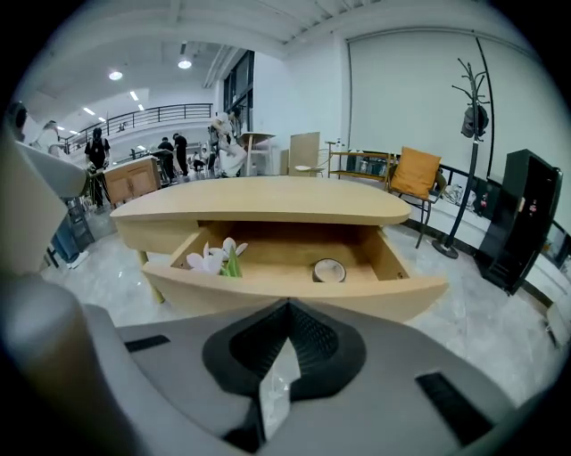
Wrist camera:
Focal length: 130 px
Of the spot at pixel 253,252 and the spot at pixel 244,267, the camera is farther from the spot at pixel 253,252.
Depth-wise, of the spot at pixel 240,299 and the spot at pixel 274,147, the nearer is the spot at pixel 240,299.
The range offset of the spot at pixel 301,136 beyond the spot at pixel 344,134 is 0.406 m.
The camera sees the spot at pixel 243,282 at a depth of 0.112 m.
